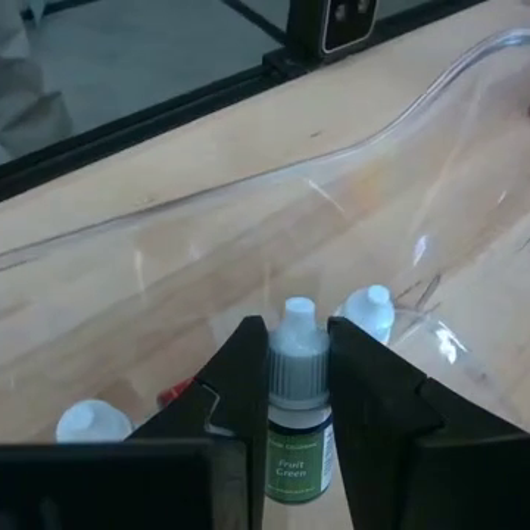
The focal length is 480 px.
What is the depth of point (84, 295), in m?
0.180
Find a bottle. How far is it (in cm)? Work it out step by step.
Position in the image: (299, 451)
Opposite edges: (298, 503), (304, 298)
Span in pixels = sqrt((304 - 298)^2 + (503 - 298)^2) = 205 px
Real span: about 4.4 cm
Depth = focal length * real span / span in pixels = 480 * 4.4 / 205 = 10.3 cm
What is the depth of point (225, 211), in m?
0.211
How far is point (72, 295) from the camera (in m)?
0.179
